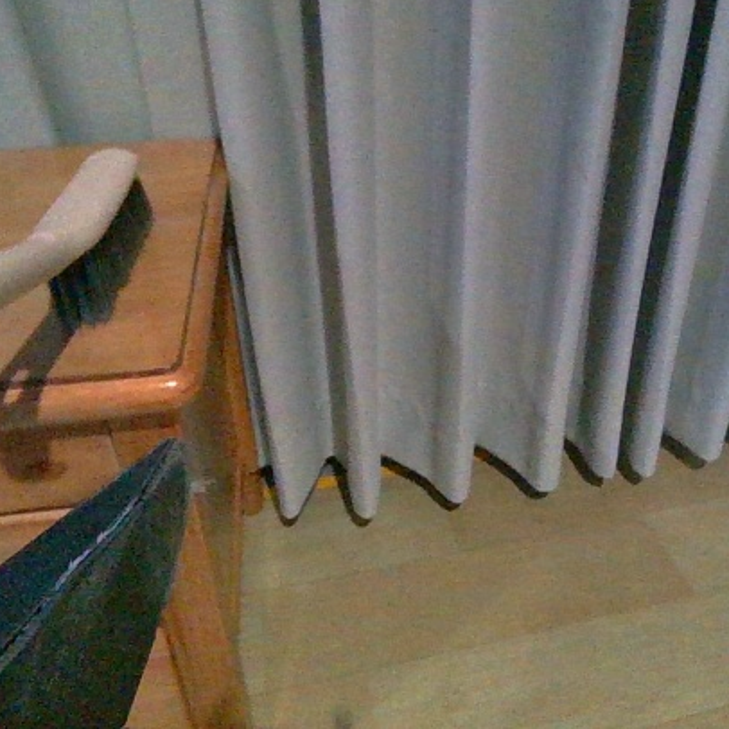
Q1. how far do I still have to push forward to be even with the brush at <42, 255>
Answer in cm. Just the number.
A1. 26.8

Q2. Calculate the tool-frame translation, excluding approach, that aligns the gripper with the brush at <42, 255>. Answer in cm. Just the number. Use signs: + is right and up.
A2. (-21.0, -9.8)

